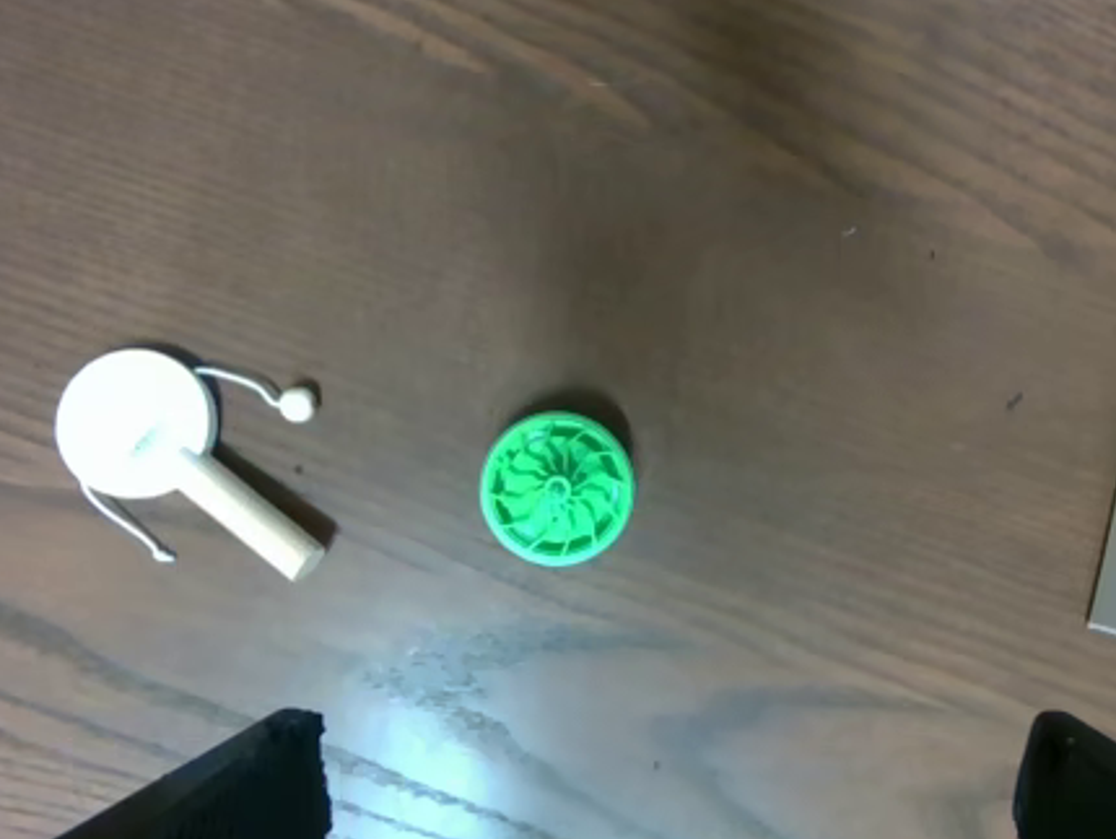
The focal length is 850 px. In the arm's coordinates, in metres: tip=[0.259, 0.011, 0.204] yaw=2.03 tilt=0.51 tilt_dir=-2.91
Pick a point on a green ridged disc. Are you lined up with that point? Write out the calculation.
Green ridged disc: pixel (556, 489)
Where the gripper would land: (582, 573)
Offset right in the image ≈ -0.010 m
Offset up in the image ≈ 0.031 m
Image right, in the arm's axes = (cos(yaw), sin(yaw)) = (cos(2.03), sin(2.03)) = (-0.443, 0.896)
Image up, in the arm's axes = (-sin(yaw), cos(yaw)) = (-0.896, -0.443)
Move = offset right * image right + offset up * image up = -0.010 * (-0.443, 0.896) + 0.031 * (-0.896, -0.443) = (-0.023, -0.023) m
Target = tip + move = (0.259, 0.011) + (-0.023, -0.023) = (0.236, -0.012) m
Distance to move = sqrt((-0.023)^2 + (-0.023)^2) = 0.033 m
Lined up (within 0.02 m)? 0.033 >= 0.02, so no
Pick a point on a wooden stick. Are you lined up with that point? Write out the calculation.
Wooden stick: pixel (151, 435)
Where the gripper would land: (582, 573)
Offset right in the image ≈ -0.148 m
Offset up in the image ≈ 0.048 m
Image right, in the arm's axes = (cos(yaw), sin(yaw)) = (cos(2.03), sin(2.03)) = (-0.443, 0.896)
Image up, in the arm's axes = (-sin(yaw), cos(yaw)) = (-0.896, -0.443)
Move = offset right * image right + offset up * image up = -0.148 * (-0.443, 0.896) + 0.048 * (-0.896, -0.443) = (0.023, -0.154) m
Target = tip + move = (0.259, 0.011) + (0.023, -0.154) = (0.282, -0.143) m
Distance to move = sqrt(0.023^2 + (-0.154)^2) = 0.156 m
Lined up (within 0.02 m)? 0.156 >= 0.02, so no
